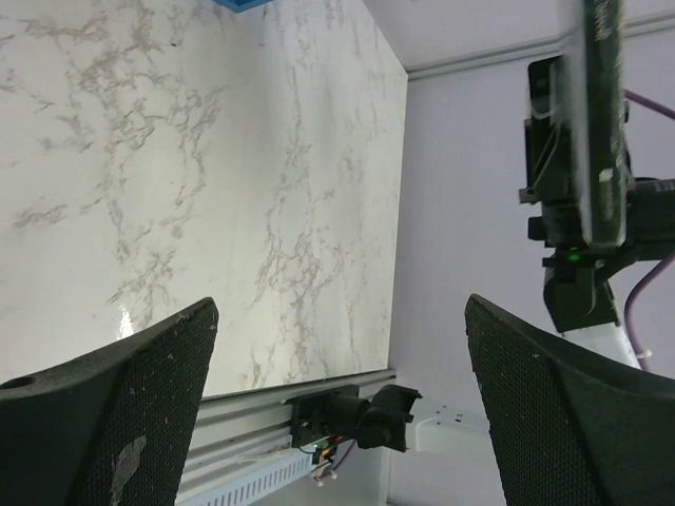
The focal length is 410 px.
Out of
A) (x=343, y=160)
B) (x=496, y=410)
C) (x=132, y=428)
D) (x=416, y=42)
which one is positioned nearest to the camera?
(x=132, y=428)

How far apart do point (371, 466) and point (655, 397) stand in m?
0.85

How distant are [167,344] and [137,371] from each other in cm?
1.5

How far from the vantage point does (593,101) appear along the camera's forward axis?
0.523ft

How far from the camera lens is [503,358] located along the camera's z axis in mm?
113

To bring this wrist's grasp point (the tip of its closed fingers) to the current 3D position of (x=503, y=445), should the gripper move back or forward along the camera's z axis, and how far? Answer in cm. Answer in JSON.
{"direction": "back", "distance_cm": 3.5}

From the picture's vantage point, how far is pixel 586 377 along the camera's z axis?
7.7cm

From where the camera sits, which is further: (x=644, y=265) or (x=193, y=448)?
(x=644, y=265)

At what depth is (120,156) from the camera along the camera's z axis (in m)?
0.36

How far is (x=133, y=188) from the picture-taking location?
14.62 inches

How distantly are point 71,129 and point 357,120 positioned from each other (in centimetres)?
52.2

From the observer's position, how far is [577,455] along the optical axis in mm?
77

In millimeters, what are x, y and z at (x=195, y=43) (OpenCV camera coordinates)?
(-156, -222, 432)

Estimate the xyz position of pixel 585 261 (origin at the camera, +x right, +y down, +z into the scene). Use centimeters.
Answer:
(22.6, 0.7, 38.3)

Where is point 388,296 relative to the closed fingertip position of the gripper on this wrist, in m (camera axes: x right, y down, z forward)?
(0.100, 0.075, 0.753)

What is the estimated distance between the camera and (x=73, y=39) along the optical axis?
1.063ft

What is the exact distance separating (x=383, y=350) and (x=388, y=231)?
0.26 m

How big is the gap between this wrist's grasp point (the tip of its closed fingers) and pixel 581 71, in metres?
0.13

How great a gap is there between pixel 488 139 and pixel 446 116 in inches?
4.75

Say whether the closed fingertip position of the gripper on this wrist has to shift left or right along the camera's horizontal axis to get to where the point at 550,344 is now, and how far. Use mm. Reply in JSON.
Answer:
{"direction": "right", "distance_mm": 51}

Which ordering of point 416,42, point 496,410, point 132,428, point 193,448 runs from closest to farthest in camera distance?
point 132,428
point 496,410
point 193,448
point 416,42

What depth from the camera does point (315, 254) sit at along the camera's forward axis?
64.1cm

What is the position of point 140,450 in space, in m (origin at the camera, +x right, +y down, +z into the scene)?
(-0.047, 0.046, 0.095)

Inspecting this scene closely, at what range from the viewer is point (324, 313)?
66.5 centimetres

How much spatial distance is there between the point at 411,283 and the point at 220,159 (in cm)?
59.3

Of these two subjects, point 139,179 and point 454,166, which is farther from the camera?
point 454,166

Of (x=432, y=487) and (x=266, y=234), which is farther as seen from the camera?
(x=432, y=487)
